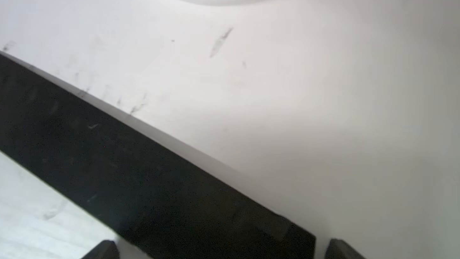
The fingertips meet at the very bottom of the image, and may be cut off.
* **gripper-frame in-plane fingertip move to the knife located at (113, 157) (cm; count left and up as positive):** (5, 4)
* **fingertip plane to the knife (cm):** 2
